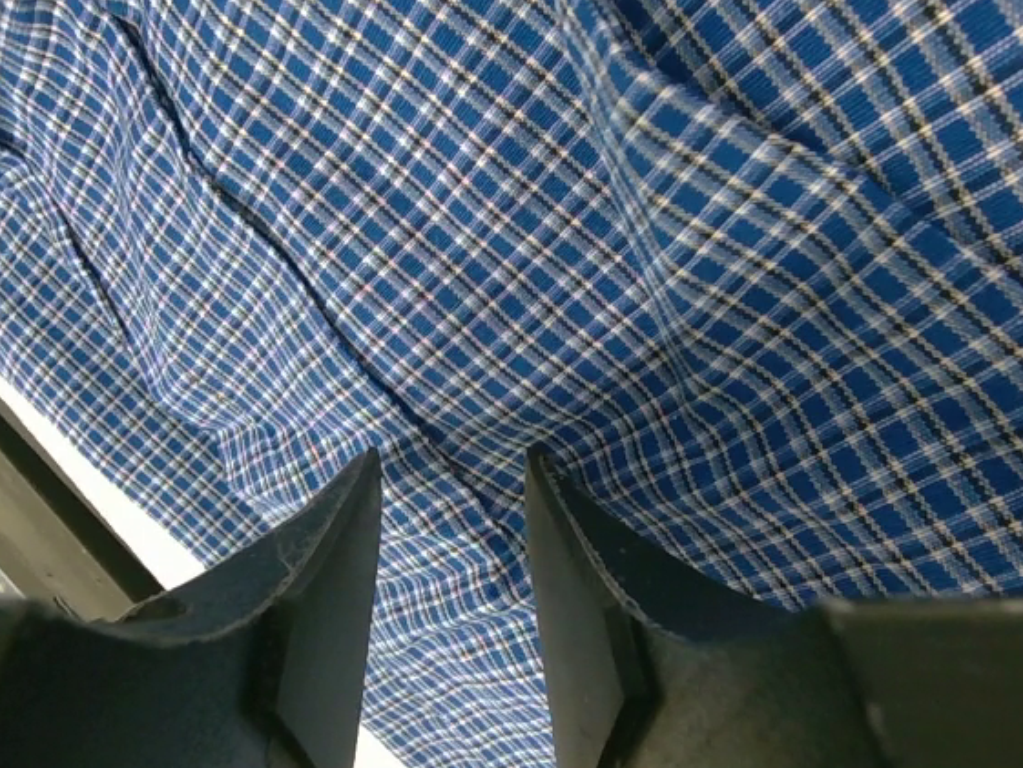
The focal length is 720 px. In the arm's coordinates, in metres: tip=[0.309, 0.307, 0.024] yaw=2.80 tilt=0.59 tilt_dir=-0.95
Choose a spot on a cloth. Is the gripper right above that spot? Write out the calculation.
Cloth: at (677, 208)
Where the gripper would land: (462, 461)
Gap right in the picture ≈ 0.037 m
Gap up in the picture ≈ 0.063 m
Picture right, in the arm's axes = (cos(yaw), sin(yaw)) = (cos(2.80), sin(2.80)) = (-0.942, 0.335)
Picture up, in the arm's axes = (-sin(yaw), cos(yaw)) = (-0.335, -0.942)
Move = gap right × picture right + gap up × picture up = 0.037 × (-0.942, 0.335) + 0.063 × (-0.335, -0.942) = (-0.056, -0.047) m
New position = tip + move = (0.309, 0.307) + (-0.056, -0.047) = (0.253, 0.260) m
Length of the move = √((-0.056)² + (-0.047)²) = 0.073 m
Lined up (within 0.02 m)? 0.073 ≥ 0.02, so no
